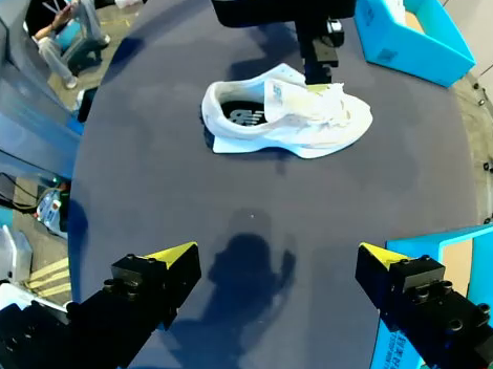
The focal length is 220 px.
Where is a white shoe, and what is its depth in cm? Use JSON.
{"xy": [272, 110], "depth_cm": 30.1}
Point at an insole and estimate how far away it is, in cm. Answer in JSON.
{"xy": [247, 113], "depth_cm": 34.6}
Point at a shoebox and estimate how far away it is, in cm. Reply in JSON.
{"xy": [428, 49], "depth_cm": 37.4}
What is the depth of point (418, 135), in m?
0.429
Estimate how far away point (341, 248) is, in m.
0.351
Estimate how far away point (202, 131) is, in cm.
37.5
